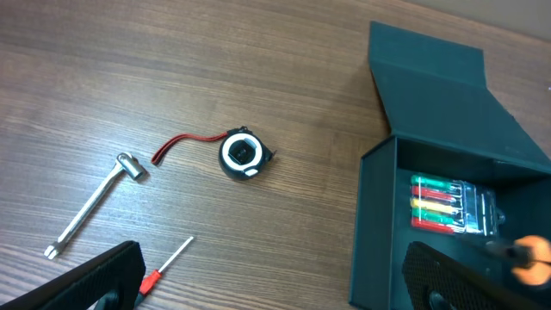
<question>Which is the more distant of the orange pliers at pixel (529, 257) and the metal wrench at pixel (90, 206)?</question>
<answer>the metal wrench</answer>
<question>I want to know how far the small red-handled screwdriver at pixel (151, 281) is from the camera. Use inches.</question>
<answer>11.2 inches</answer>
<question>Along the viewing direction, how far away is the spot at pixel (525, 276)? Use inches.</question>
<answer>8.9 inches</answer>
